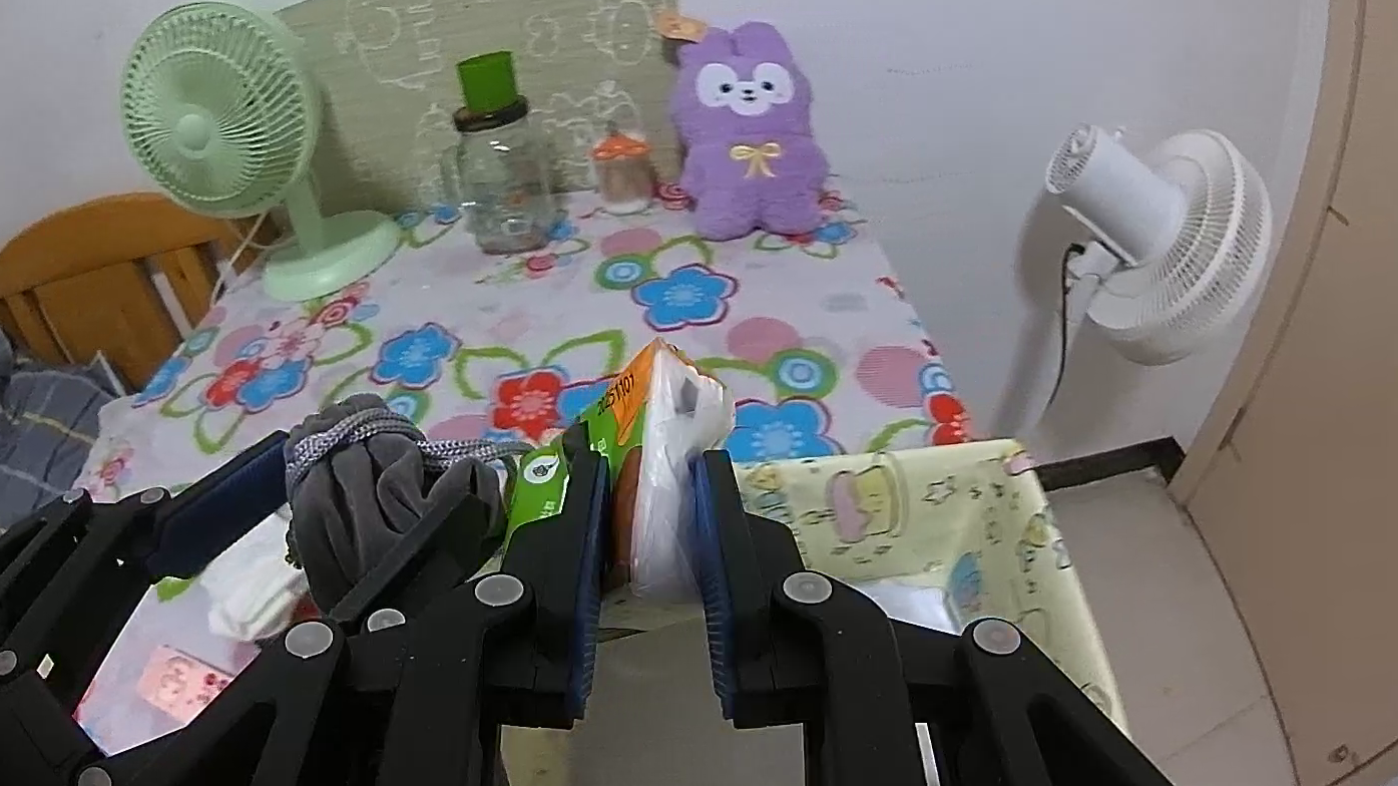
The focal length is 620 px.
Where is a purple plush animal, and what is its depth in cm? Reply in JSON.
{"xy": [741, 100], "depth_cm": 53.2}
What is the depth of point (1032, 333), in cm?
80.0
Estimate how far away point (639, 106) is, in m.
0.639
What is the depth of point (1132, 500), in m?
0.979
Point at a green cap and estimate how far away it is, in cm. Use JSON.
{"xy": [490, 73], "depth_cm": 49.4}
